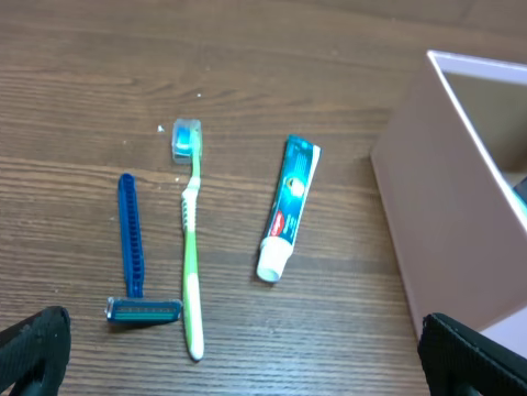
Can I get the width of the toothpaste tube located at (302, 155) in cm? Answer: 2.0
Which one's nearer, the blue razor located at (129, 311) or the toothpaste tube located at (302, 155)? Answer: blue razor
